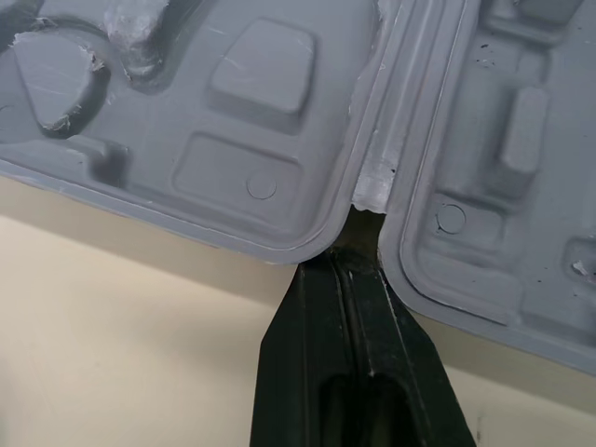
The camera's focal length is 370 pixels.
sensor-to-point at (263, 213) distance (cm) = 9.3
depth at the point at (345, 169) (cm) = 8.5
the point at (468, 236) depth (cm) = 9.0
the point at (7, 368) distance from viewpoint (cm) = 9.7
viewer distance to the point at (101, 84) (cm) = 10.1
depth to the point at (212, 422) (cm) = 9.4
